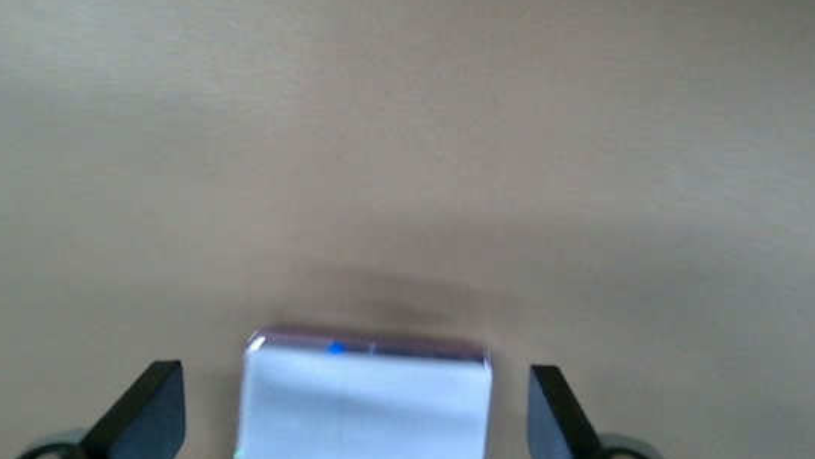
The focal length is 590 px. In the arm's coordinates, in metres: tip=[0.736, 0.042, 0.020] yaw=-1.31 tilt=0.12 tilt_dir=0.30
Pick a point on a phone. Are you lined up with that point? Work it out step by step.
Phone: pixel (365, 437)
Where the gripper would land: (364, 367)
Offset right in the picture: about -0.001 m
Offset up in the picture: about -0.022 m
Picture right, in the arm's axes = (cos(yaw), sin(yaw)) = (cos(-1.31), sin(-1.31)) = (0.258, -0.966)
Picture up, in the arm's axes = (-sin(yaw), cos(yaw)) = (0.966, 0.258)
Move = offset right * picture right + offset up * picture up = -0.001 * (0.258, -0.966) + (-0.022) * (0.966, 0.258) = (-0.022, -0.005) m
New position = tip + move = (0.736, 0.042) + (-0.022, -0.005) = (0.714, 0.037) m
Distance to move = sqrt((-0.022)^2 + (-0.005)^2) = 0.023 m
Lined up (within 0.02 m)? 0.023 >= 0.02, so no
